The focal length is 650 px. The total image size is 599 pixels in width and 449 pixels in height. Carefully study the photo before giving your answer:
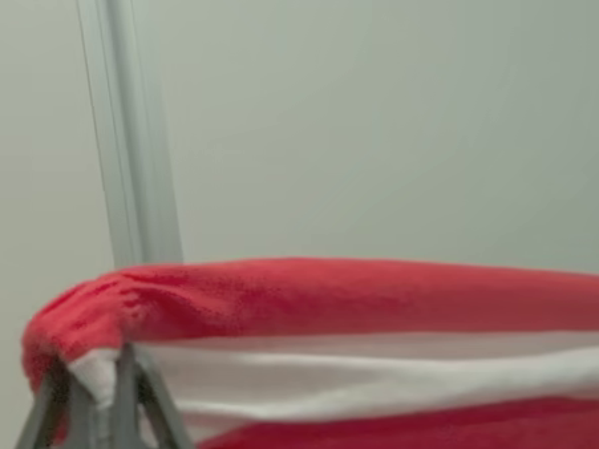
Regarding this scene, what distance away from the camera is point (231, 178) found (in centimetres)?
63.9

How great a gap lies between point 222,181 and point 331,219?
13.4 cm

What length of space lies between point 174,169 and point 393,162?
0.873 ft

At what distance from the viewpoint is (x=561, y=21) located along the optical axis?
38.23 inches

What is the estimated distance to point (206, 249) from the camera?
612 millimetres

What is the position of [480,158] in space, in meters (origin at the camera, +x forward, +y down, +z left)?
(0.850, -0.071, -0.200)

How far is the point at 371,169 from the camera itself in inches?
29.40

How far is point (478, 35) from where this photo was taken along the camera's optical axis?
866 mm

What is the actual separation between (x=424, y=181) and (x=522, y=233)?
171 mm

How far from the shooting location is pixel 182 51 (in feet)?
2.018

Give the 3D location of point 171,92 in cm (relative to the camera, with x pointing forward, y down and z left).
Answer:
(60.4, -12.0, 11.4)

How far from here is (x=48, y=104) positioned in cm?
52.8

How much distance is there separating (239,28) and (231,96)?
0.217ft

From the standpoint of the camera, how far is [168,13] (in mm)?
609

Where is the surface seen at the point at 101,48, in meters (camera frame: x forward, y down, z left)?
(0.562, -0.153, 0.167)

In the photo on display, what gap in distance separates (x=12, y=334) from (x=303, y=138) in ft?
1.158

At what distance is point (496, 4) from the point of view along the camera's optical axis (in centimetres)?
89.1
